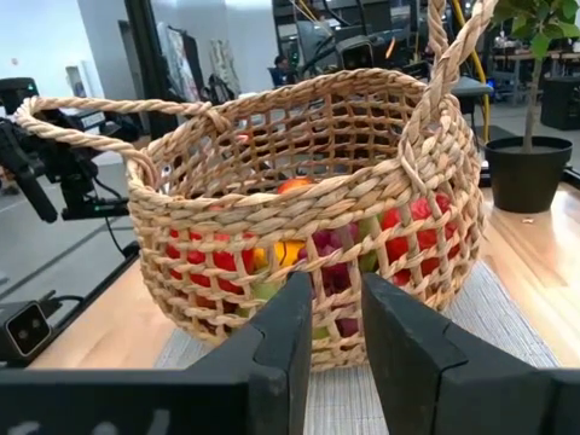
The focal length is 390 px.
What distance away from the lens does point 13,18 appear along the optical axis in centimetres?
407.9

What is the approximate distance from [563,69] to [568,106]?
2.080 feet

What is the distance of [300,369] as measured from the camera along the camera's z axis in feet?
0.256

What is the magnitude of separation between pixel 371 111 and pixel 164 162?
0.230m

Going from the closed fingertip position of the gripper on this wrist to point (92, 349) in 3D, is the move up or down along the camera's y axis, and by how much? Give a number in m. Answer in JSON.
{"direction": "down", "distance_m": 0.119}

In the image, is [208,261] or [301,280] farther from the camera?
[208,261]

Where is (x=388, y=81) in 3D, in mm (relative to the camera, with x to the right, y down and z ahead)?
(100, -137, 390)

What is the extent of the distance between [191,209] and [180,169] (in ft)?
0.527

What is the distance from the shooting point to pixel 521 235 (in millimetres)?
517

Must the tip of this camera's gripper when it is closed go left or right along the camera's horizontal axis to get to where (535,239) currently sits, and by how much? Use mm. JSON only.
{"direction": "right", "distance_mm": 311}

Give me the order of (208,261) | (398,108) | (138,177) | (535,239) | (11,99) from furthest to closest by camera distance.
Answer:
(11,99), (535,239), (398,108), (138,177), (208,261)

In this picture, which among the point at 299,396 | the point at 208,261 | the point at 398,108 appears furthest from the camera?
the point at 398,108

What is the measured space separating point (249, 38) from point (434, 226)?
4875mm

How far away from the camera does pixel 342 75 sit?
419 mm

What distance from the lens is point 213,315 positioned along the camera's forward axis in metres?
0.278

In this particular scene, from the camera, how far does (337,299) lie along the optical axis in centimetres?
26.1

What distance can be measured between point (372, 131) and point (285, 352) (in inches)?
16.49

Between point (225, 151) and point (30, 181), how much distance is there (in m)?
0.438

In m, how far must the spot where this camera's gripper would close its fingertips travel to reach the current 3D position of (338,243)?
0.143

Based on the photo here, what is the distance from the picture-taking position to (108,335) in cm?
43.2

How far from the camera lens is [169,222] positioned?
0.259 m

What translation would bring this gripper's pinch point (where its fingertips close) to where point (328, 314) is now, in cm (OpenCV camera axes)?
(1.2, 4.7, 15.8)

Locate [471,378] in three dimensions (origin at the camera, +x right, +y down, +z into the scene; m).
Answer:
(0.025, 0.022, 0.052)

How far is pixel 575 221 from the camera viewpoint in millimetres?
534

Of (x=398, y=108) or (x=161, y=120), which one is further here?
(x=161, y=120)

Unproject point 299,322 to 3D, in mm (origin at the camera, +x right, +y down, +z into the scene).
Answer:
(2, 21, 77)

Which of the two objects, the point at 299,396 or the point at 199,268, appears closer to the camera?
the point at 299,396
